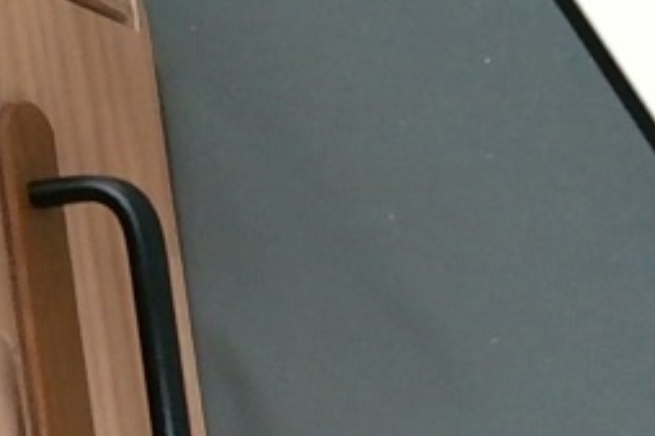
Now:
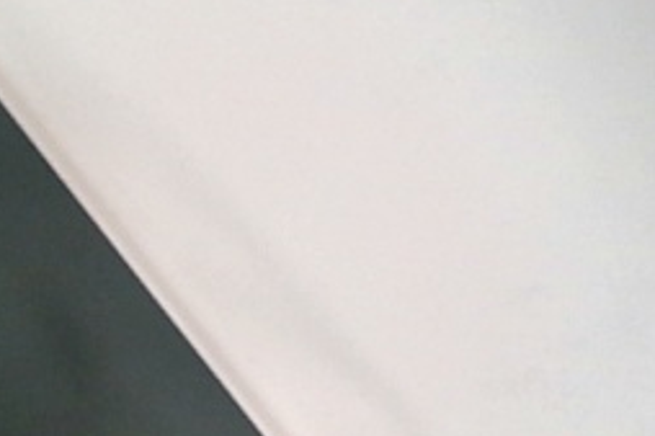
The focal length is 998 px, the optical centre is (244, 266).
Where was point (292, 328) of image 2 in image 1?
out of view
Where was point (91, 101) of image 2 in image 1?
out of view
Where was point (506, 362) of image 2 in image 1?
out of view
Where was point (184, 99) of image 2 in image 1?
out of view
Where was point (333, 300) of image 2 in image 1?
out of view
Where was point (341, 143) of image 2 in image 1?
out of view
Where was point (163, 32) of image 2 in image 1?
out of view
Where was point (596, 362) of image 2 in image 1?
out of view
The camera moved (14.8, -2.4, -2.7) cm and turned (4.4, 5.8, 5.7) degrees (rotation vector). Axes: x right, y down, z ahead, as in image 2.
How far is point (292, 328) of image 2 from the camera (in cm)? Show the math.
In image 1: out of view, so can't triangulate
Estimated depth ≈ 37.2 cm
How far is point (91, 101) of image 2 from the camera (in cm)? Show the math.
In image 1: out of view, so can't triangulate
Estimated depth ≈ 38.1 cm
